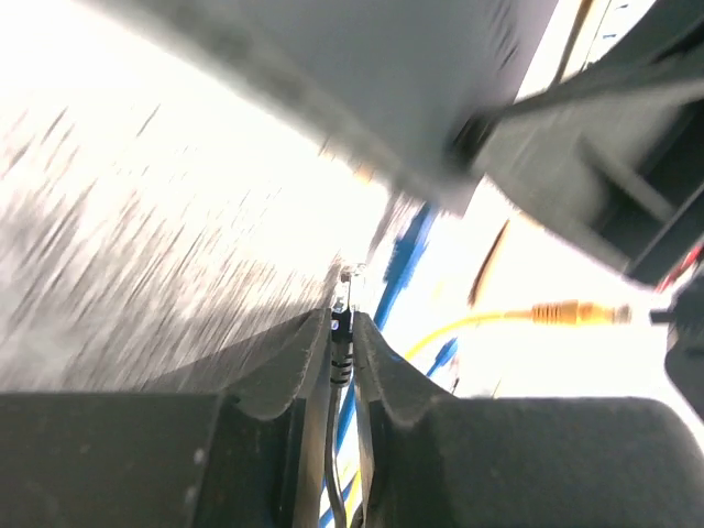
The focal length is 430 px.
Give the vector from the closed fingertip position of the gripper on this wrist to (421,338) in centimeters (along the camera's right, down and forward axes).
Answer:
(6.1, 3.5, 18.0)

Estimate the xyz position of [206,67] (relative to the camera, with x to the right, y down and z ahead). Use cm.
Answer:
(-2.2, -3.3, 7.0)

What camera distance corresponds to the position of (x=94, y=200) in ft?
0.208

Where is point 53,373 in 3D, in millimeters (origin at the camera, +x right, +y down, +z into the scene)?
(-47, 17, 69)

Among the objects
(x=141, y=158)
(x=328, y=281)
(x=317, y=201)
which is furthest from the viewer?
(x=328, y=281)

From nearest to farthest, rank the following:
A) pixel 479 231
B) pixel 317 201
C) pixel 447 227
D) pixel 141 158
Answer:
pixel 141 158 → pixel 317 201 → pixel 447 227 → pixel 479 231

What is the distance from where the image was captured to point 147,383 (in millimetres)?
89

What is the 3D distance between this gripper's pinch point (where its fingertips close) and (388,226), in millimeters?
44

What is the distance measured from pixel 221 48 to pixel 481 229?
0.326 m

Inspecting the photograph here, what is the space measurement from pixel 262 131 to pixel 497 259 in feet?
1.443

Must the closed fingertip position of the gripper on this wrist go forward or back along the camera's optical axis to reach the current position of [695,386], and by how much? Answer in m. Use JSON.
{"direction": "forward", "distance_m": 0.074}

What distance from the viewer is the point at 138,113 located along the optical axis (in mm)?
64

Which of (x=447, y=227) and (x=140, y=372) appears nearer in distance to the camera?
(x=140, y=372)

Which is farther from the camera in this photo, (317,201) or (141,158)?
(317,201)

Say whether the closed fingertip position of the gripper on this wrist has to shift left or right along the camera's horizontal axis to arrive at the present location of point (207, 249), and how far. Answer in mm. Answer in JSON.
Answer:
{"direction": "left", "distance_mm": 26}

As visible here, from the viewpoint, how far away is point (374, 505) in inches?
2.74

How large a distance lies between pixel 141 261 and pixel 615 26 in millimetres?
536

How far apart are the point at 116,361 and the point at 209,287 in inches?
0.92

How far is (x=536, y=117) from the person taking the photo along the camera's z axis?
4.44 inches

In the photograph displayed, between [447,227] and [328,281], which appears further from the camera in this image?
[447,227]

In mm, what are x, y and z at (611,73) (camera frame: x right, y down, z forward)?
(85, -62, 135)

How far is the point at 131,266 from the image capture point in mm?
74

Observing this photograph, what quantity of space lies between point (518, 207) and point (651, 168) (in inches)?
2.30

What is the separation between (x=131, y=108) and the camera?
0.204ft

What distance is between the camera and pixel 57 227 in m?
0.060

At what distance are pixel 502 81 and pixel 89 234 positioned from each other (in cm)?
11.8

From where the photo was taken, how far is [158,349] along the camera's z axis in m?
0.088
